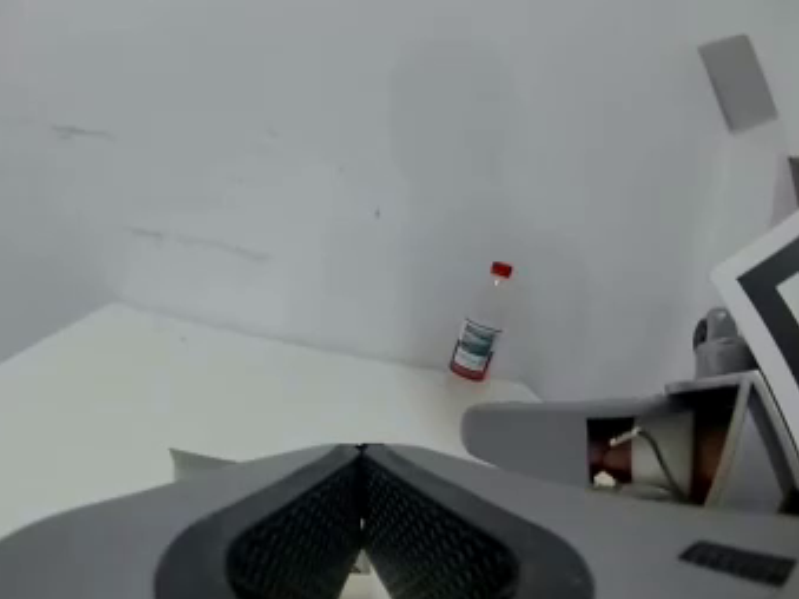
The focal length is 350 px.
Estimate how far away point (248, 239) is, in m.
0.601
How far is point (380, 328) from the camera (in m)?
0.645
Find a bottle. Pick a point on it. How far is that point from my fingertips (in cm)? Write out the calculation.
Where the fingertips would meet: pixel (386, 422), depth ≈ 11.0 cm
Bottle: pixel (477, 347), depth ≈ 54.7 cm
Forward = object depth - fingertip depth = 54.7 - 11.0 = 43.7 cm
Right of the fingertips ≈ 17.8 cm
Down from the fingertips ≈ 9.0 cm
Straight-line distance = √(forward² + right² + down²) = √(43.7² + 17.8² + 9.0²) = 48.0 cm
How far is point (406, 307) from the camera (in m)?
0.644
